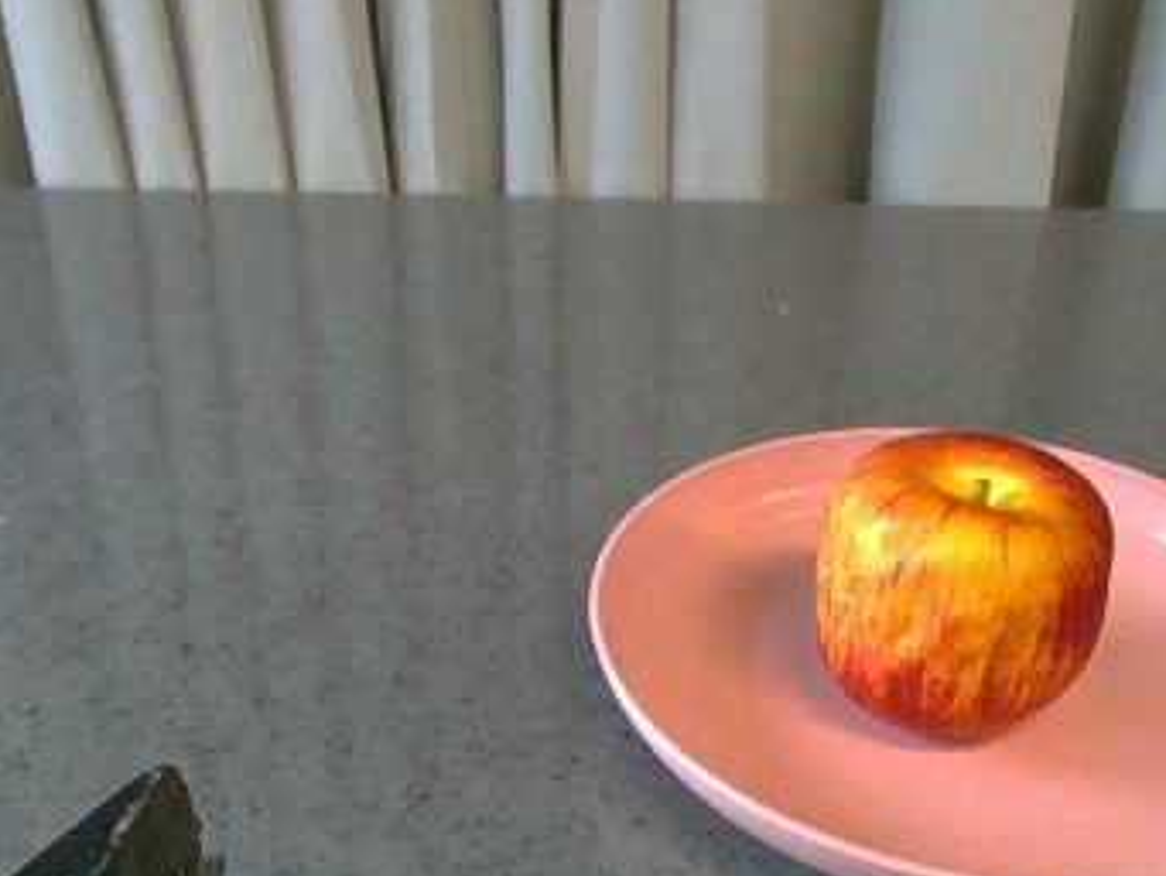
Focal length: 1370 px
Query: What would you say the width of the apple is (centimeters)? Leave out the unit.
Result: 6
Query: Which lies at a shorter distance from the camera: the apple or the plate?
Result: apple
